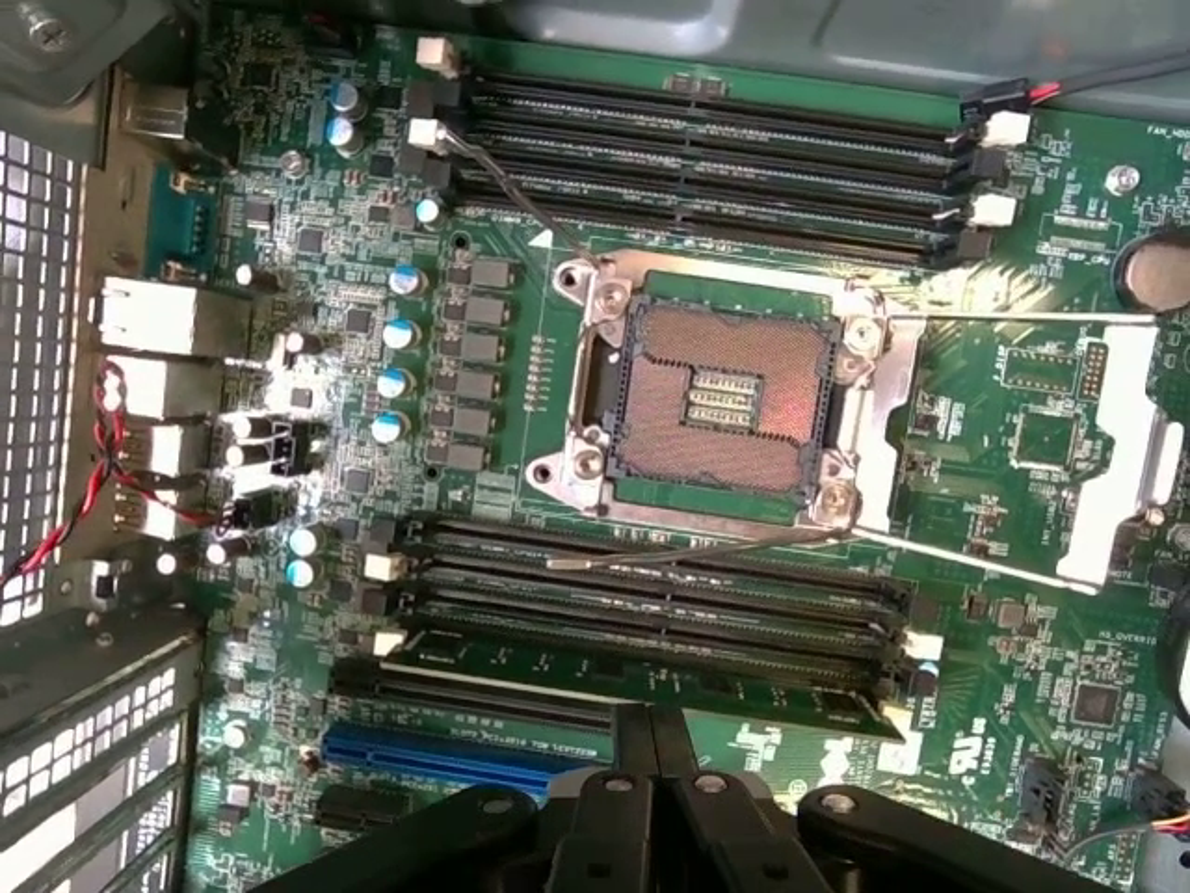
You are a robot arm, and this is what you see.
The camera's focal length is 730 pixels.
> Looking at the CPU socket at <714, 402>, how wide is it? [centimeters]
About 8.6 cm
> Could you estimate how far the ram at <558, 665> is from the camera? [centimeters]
About 20.0 cm
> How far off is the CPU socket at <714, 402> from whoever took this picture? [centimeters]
About 20.8 cm
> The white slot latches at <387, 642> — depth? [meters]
About 0.198 m
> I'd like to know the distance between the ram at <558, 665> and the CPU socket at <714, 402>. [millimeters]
About 85 mm
